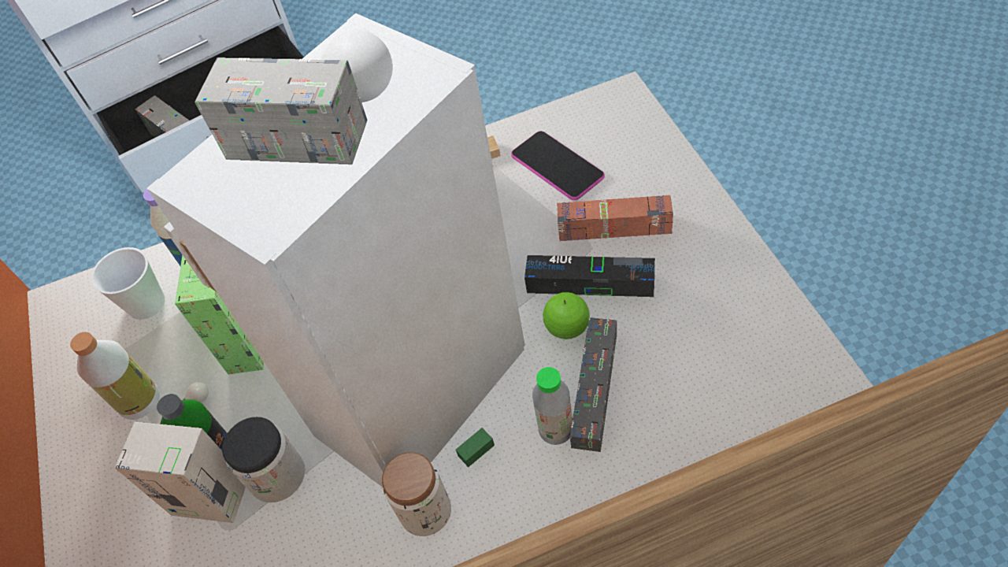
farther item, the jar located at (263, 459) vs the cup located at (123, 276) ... the cup
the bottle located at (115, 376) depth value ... 118 centimetres
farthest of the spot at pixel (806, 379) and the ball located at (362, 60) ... the spot at pixel (806, 379)
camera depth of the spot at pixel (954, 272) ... 217 centimetres
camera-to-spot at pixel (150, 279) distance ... 133 centimetres
